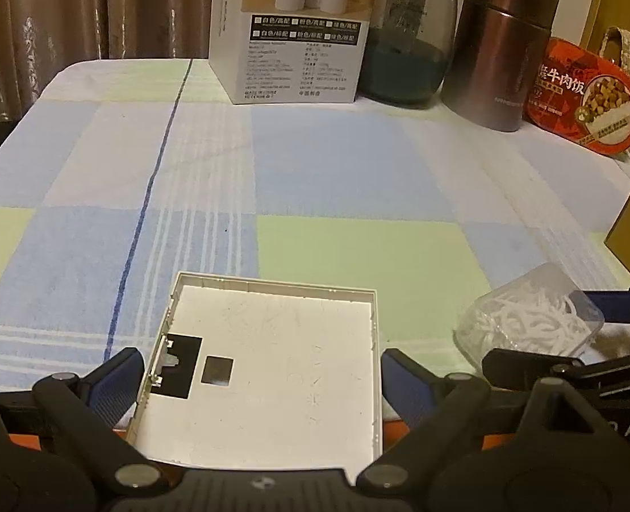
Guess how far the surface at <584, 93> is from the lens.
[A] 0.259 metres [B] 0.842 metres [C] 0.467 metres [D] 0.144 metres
C
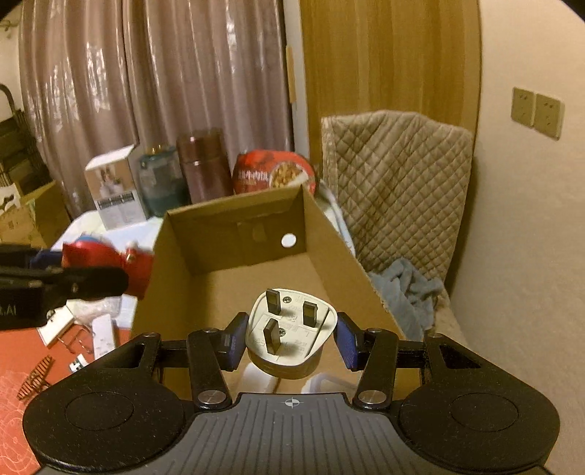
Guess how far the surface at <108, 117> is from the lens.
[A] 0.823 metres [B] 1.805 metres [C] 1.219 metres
C
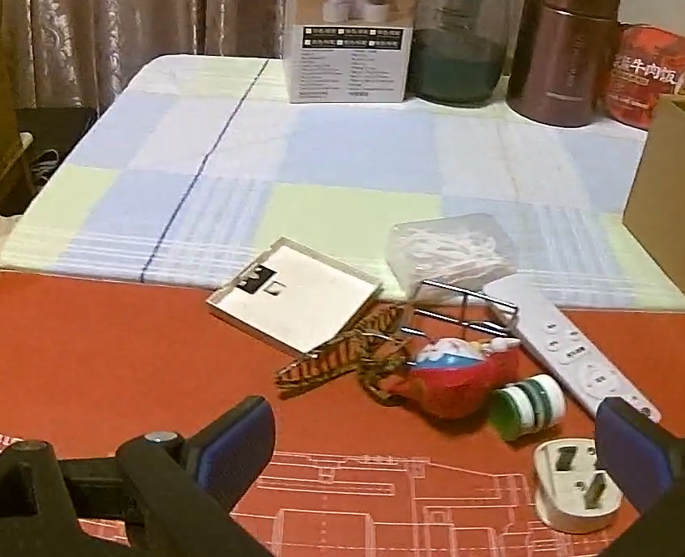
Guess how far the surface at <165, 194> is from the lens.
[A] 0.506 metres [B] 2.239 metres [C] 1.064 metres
A
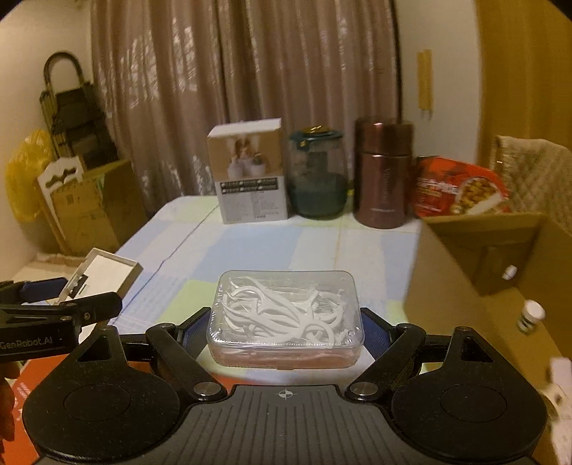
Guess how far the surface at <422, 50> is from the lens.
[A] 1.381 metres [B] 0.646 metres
B
